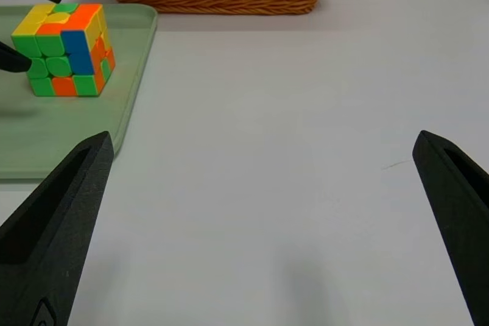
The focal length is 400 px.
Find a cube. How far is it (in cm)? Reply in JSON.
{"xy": [61, 38], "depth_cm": 28.9}
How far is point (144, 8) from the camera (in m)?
0.436
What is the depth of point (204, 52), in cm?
38.6
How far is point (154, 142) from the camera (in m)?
0.288
